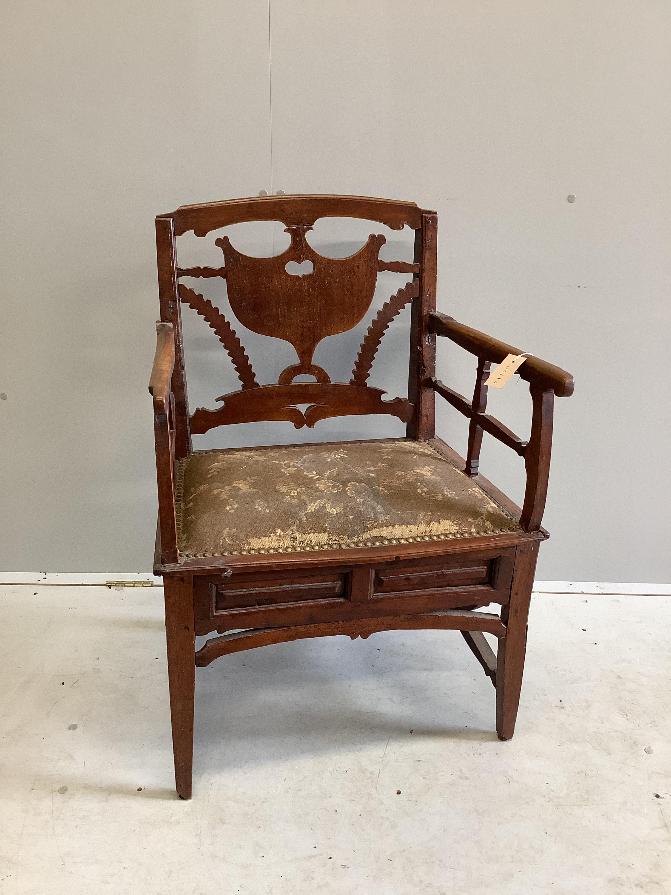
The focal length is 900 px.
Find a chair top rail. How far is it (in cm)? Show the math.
Pixel: (294, 211)
Edge pixels: (158, 217), (426, 211)
Size in the image = √((426 − 158)² + (217 − 211)²) = 268 px
Real size ≈ 47.5 cm
Depth = focal length × real size / size in the image = 900 × 47.5 / 268 = 159.5 cm
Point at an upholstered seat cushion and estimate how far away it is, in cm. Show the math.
Pixel: (326, 498)
Edge pixels: (179, 500), (490, 498)
Size in the image = √((490 − 179)² + (500 − 498)²) = 311 px
Real size ≈ 49.9 cm
Depth = focal length × real size / size in the image = 900 × 49.9 / 311 = 144.4 cm
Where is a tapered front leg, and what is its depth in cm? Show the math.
Pixel: (181, 676)
Edge pixels: (179, 577), (184, 797)
Size in the image = √((184 − 179)² + (797 − 577)²) = 220 px
Real size ≈ 34.2 cm
Depth = focal length × real size / size in the image = 900 × 34.2 / 220 = 139.9 cm
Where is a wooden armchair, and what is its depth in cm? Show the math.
Pixel: (337, 491)
Edge pixels: (270, 196), (503, 738)
Size in the image = √((503 − 270)² + (738 − 196)²) = 590 px
Real size ≈ 95.7 cm
Depth = focal length × real size / size in the image = 900 × 95.7 / 590 = 146.0 cm
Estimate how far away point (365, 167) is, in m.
1.75
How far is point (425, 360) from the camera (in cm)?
169.6
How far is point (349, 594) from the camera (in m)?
1.42
